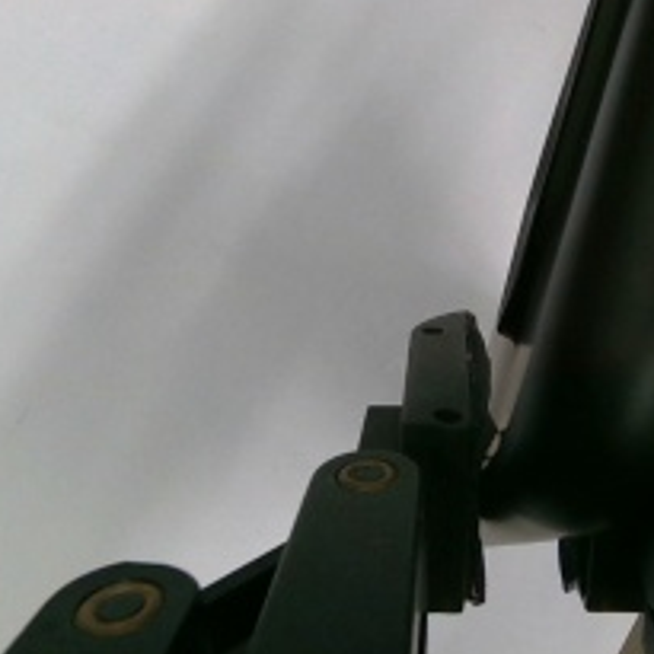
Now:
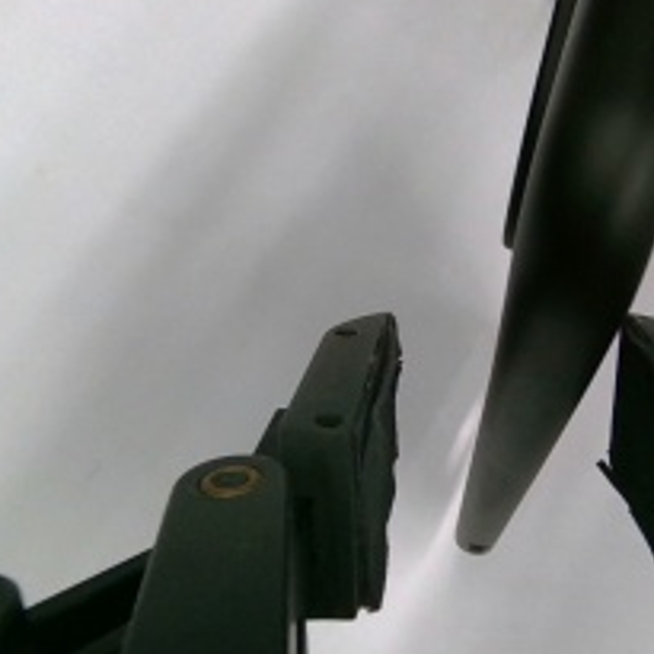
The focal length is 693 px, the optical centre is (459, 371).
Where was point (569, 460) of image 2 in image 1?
hidden
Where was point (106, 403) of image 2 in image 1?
[43, 342]
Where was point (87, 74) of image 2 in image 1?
out of view
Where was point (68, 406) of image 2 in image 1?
[1, 344]
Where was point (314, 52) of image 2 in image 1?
out of view
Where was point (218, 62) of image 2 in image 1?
out of view
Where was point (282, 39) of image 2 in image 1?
out of view
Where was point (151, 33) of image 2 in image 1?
out of view
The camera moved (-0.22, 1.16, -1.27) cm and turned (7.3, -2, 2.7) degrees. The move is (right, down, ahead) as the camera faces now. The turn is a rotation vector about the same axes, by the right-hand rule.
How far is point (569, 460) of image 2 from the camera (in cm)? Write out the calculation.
In image 1: hidden, so can't triangulate
Estimated depth ≈ 23.9 cm
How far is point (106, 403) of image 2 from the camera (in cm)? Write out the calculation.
In image 1: (43, 342)
Lens distortion: small
Corrected for the turn = (43, 342) rotated by (-7.3, 2, -2.7) degrees = (75, 449)
Parallax in y = 449 - 403 = 46 px
Pixels from centre = 449 - 371 = 78 px
Depth = (focal length · move down - pixels from centre · move ahead) / parallax = (693 · 1.16 - 78 · (-1.27)) / 46 = (803.88 - (-99.06)) / 46 = 902.94 / 46 = 19.6 cm
